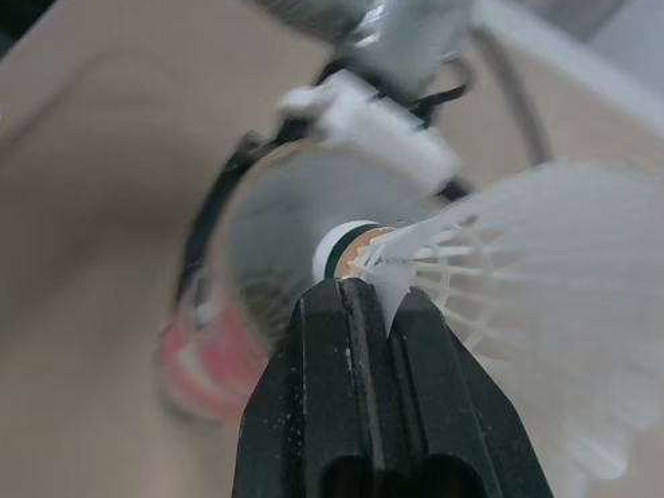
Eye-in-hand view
Which is farther away in this picture, the spot at x=386, y=356 or the spot at x=462, y=246?
My answer is the spot at x=462, y=246.
Does the spot at x=357, y=298 or the spot at x=455, y=11 sit farther from the camera?
The spot at x=455, y=11 is deeper.
From this vantage point, how far off is the spot at x=373, y=232? [centimeters]
I'd say 12.7 centimeters.
How much depth separates the spot at x=496, y=295 from the spot at x=411, y=77? [centimeters]
The spot at x=411, y=77 sits 11.4 centimeters further back.
Taking depth into account, what's the distance between the spot at x=496, y=295 and the spot at x=357, y=298? [centimeters]
That's roughly 4.8 centimeters.
